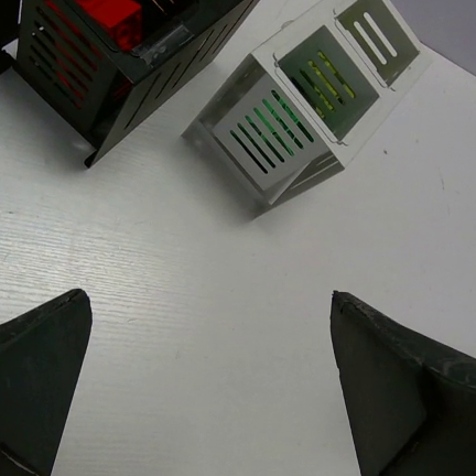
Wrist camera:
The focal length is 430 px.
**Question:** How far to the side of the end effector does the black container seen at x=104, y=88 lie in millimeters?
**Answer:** 75mm left

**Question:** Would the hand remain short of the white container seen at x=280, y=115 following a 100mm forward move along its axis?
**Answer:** yes

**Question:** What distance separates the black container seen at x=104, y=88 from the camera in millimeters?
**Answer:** 283mm

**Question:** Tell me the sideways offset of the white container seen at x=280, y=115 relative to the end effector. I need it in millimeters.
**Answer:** 47mm right

